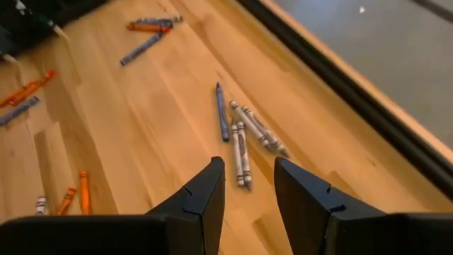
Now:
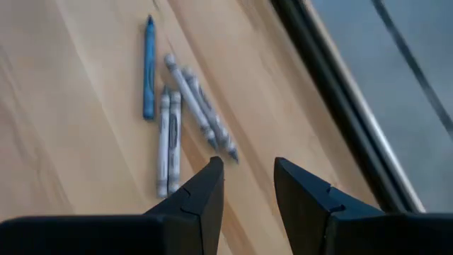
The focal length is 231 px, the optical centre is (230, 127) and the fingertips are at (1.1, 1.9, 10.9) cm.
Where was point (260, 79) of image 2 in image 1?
[295, 102]
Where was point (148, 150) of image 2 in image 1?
[228, 159]
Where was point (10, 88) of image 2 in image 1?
[153, 137]
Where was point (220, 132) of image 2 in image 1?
[272, 139]
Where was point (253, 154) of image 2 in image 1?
[299, 151]
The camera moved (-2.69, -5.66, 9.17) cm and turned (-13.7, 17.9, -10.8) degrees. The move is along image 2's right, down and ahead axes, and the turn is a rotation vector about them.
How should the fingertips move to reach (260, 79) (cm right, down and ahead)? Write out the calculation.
In image 1: (295, 102)
Lens distortion: small
Corrected for the turn = (295, 102) rotated by (13.7, -17.9, 10.8) degrees = (231, 52)
Shift in x = 231 - 260 = -29 px
Pixels from centre = 231 - 230 = 1 px
Depth = (focal length * move right - pixels from centre * move ahead) / shift = (231 * (-2.69) - 1 * 9.17) / (-29) = (-621.39 - 9.17) / (-29) = -630.56 / (-29) = 21.7 cm
Right of the camera = (x - centre x) * depth / focal length = (260 - 230) * 21.7 / 231 = 2.8 cm
Down from the camera = (y - centre y) * depth / focal length = (79 - 127) * 21.7 / 231 = -4.5 cm
From the fingertips = (right, down, depth) - fingertips = (2.8, -4.5, 21.7) - (1.1, 1.9, 10.9) = (1.7, -6.4, 10.8) cm
Would closing now pinch that exact spot? no
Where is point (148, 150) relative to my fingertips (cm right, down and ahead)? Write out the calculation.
In image 1: (228, 159)
Lens distortion: small
Corrected for the turn = (228, 159) rotated by (13.7, -17.9, 10.8) degrees = (152, 95)
Shift in y = 95 - 150 = -55 px
Pixels from centre = 95 - 127 = -32 px
Depth = (focal length * move down - pixels from centre * move ahead) / shift = (231 * (-5.66) - (-32) * 9.17) / (-55) = (-1307.46 - (-293.44)) / (-55) = -1014.02 / (-55) = 18.4 cm
Right of the camera = (x - centre x) * depth / focal length = (148 - 230) * 18.4 / 231 = -6.5 cm
Down from the camera = (y - centre y) * depth / focal length = (150 - 127) * 18.4 / 231 = 1.8 cm
From the fingertips = (right, down, depth) - fingertips = (-6.5, 1.8, 18.4) - (1.1, 1.9, 10.9) = (-7.6, -0.1, 7.5) cm
Would closing now pinch that exact spot? no
